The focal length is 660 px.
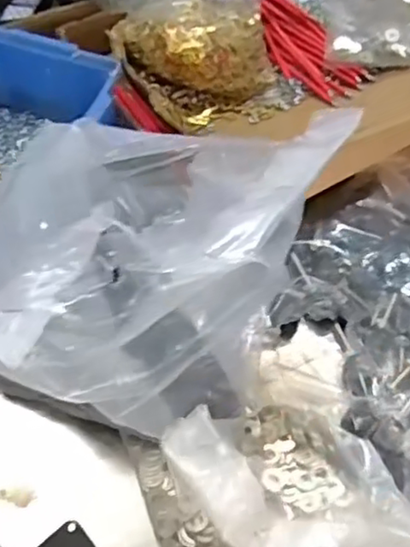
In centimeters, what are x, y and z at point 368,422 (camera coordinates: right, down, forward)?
(8.6, 7.9, 34.0)

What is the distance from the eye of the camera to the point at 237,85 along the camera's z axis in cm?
49.3

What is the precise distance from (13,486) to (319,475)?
0.160 metres

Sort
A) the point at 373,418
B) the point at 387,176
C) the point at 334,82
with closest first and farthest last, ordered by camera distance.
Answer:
the point at 373,418
the point at 387,176
the point at 334,82

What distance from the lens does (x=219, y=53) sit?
1.555 ft

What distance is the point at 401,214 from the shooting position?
0.424 m

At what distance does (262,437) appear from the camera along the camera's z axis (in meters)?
0.349

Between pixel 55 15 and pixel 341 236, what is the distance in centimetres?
29.8

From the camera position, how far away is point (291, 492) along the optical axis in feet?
1.094

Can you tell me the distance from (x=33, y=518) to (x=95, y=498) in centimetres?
3.1

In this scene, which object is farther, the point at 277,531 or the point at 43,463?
the point at 43,463

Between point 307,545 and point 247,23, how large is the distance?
14.41 inches

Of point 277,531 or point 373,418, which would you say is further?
point 373,418

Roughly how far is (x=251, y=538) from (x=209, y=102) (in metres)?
0.320

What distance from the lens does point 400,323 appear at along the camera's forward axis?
385 mm

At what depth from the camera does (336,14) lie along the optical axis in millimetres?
524

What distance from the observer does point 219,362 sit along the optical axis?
335 millimetres

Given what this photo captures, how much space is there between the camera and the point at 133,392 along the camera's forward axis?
0.274 meters

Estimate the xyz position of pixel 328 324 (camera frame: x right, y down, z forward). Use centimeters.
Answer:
(7.6, 3.1, 39.8)

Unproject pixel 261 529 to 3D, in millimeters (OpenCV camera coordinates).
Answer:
(27, 120, 304)

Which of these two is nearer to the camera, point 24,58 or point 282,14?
point 24,58

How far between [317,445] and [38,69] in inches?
12.21

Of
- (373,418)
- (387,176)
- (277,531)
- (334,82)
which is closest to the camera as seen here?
(277,531)
